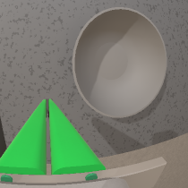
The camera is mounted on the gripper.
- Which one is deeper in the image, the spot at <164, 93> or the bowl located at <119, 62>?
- The spot at <164, 93>.
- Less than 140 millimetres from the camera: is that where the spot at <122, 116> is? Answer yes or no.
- No.
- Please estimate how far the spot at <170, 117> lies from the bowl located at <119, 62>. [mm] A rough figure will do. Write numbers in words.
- Two hundred two millimetres.
